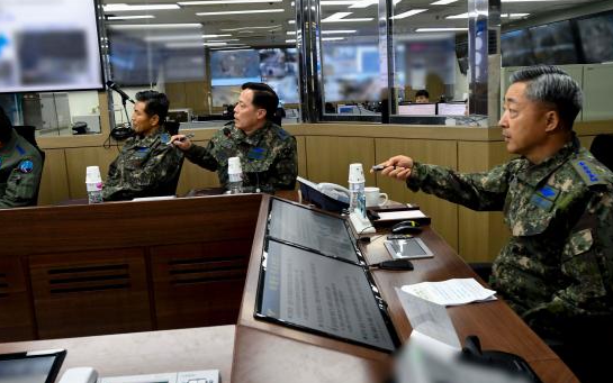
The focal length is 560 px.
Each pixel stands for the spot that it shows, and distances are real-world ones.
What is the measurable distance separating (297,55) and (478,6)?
1.73 meters

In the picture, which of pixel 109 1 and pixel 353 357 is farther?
pixel 109 1

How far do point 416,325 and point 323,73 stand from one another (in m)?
3.98

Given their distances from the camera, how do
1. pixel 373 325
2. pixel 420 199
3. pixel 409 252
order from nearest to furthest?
1. pixel 373 325
2. pixel 409 252
3. pixel 420 199

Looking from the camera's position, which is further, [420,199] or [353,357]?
[420,199]

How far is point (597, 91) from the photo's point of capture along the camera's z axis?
12.0 feet

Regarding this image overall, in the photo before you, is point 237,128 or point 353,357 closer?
point 353,357

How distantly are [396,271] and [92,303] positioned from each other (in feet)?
4.10

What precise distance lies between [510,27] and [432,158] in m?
1.02

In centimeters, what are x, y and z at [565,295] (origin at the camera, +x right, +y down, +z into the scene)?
(68, 28, 147)

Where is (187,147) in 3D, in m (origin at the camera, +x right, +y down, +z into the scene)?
(-0.71, -0.26, 3.30)

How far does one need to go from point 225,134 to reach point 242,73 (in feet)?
6.24

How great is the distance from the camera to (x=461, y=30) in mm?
3861

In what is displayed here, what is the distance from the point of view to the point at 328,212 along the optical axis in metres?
2.24

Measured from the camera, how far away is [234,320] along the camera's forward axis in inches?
89.0

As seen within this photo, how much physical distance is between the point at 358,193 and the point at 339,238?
1.63 ft

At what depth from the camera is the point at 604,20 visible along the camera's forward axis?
17.8 feet

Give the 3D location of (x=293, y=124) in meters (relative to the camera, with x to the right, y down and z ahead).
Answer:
(-0.12, -0.58, 4.82)

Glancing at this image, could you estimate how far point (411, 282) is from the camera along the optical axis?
5.05ft

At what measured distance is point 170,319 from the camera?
2230 millimetres

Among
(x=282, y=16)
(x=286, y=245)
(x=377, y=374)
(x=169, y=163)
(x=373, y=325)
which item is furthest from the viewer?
(x=282, y=16)

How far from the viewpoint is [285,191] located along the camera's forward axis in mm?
3133

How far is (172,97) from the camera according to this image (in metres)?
5.03
